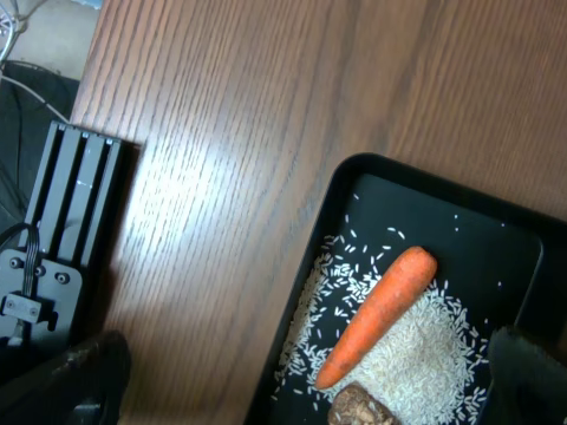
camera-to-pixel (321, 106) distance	305 mm
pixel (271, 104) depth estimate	309 mm
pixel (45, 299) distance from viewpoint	304 mm
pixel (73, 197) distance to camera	308 mm
